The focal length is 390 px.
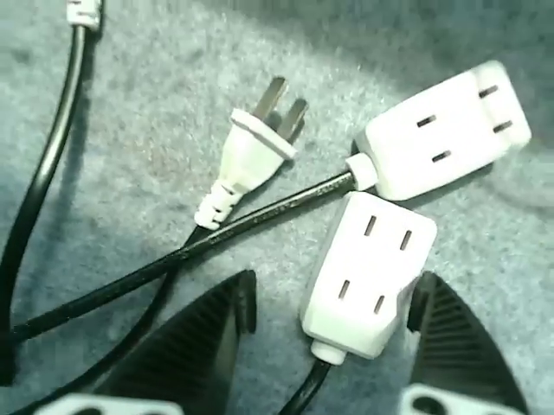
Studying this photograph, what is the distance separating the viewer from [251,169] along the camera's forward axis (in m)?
0.126

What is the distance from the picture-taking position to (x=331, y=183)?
131 mm

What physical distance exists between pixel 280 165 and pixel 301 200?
0.015 m

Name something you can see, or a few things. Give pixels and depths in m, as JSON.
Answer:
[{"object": "white outlet socket", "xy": [372, 259], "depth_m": 0.124}, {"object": "white two-prong plug", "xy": [256, 152], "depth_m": 0.125}]

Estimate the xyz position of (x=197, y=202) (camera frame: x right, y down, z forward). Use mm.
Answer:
(-31, -2, 136)

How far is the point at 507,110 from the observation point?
0.121m

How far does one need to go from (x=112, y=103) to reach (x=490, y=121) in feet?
0.403

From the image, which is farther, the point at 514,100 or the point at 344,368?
the point at 344,368

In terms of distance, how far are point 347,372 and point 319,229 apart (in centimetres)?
5.3

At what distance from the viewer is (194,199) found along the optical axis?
13.6 cm

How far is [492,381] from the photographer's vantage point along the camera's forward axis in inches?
3.15

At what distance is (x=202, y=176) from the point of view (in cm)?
13.6

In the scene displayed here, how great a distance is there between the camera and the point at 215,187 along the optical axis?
12.9 centimetres

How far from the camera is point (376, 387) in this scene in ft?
0.467

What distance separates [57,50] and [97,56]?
0.013 m

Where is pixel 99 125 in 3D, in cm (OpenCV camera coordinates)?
(-6.3, -2.8, 13.3)

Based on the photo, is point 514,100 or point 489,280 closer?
point 514,100
